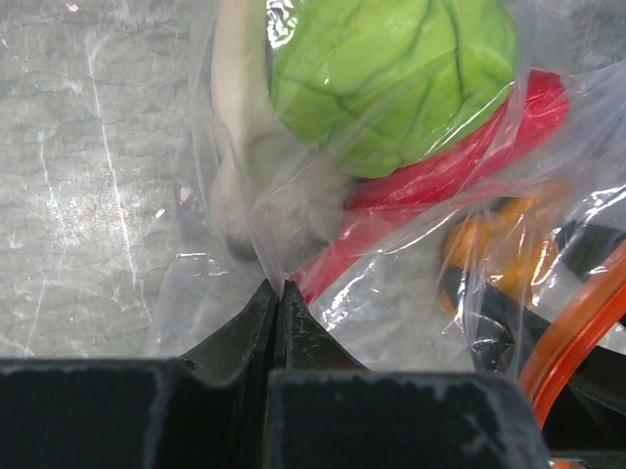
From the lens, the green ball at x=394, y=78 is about 11 centimeters away.
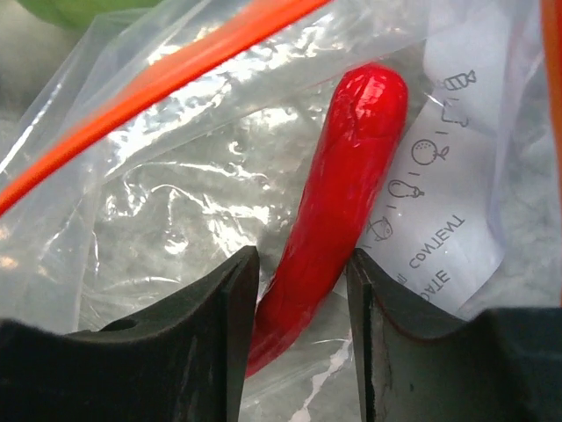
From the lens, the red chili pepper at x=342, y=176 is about 12 centimeters away.
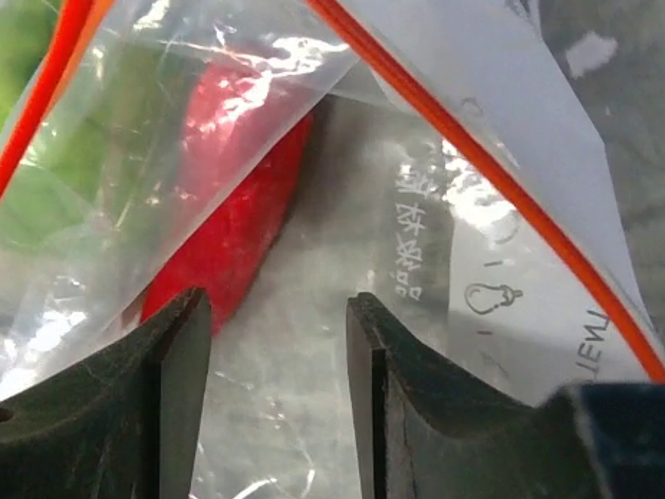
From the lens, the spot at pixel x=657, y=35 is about 11 centimeters away.
